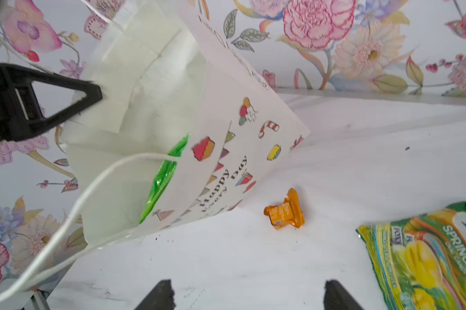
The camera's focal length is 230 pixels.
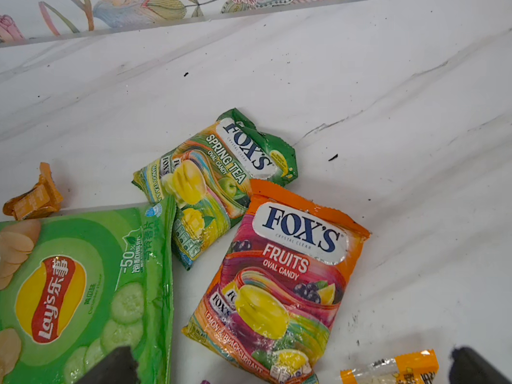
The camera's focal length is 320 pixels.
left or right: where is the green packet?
left
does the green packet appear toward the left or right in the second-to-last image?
right
